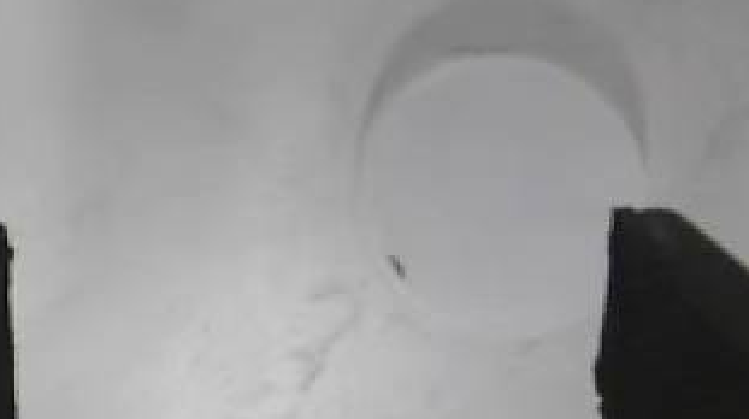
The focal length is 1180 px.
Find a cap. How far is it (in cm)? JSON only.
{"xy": [499, 157], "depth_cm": 15.2}
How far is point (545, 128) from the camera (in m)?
0.151
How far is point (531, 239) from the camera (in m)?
0.153
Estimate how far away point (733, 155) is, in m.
0.151
